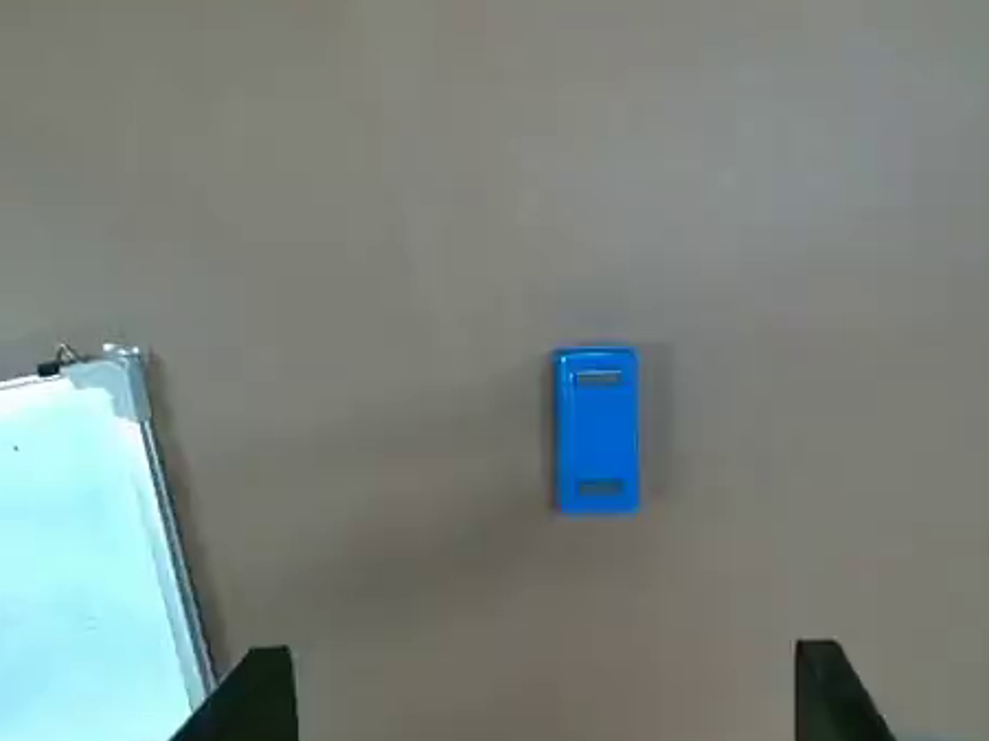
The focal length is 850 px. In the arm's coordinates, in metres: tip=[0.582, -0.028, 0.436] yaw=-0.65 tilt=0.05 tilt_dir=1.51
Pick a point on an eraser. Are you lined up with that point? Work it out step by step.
Eraser: pixel (597, 430)
Going straight down, the gripper lands at: (606, 391)
Error right in the image ≈ -0.006 m
Error up in the image ≈ -0.025 m
Image right, in the arm's axes = (cos(yaw), sin(yaw)) = (cos(-0.65), sin(-0.65)) = (0.796, -0.605)
Image up, in the arm's axes = (-sin(yaw), cos(yaw)) = (0.605, 0.796)
Move = error right × image right + error up × image up = -0.006 × (0.796, -0.605) + (-0.025) × (0.605, 0.796) = (-0.020, -0.016) m
New position = tip + move = (0.582, -0.028) + (-0.020, -0.016) = (0.562, -0.044) m
Length of the move = √((-0.020)² + (-0.016)²) = 0.026 m
Lined up (within 0.02 m)? 0.026 ≥ 0.02, so no
